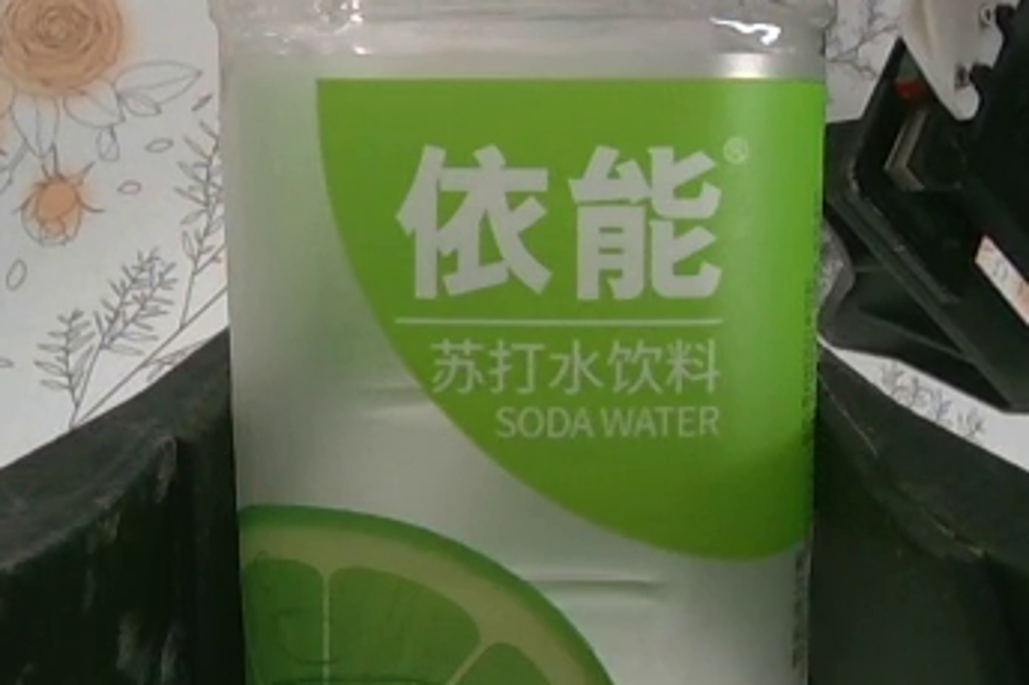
**Question:** Not the length, the width: how wide is the green label (metres)? Number only.
**Answer:** 0.037

**Question:** Quick one: depth of the green label (metres)? Number only.
**Answer:** 0.093

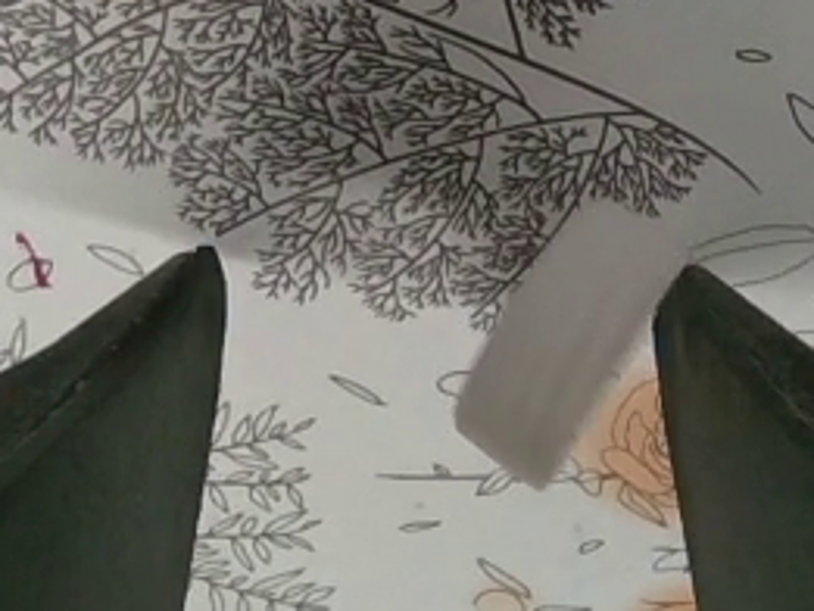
**Question:** Not the length, the width: how wide is the small whitish plastic screw cap (metres)? Number only.
**Answer:** 0.018

**Question:** Quick one: depth of the small whitish plastic screw cap (metres)? Number only.
**Answer:** 0.158

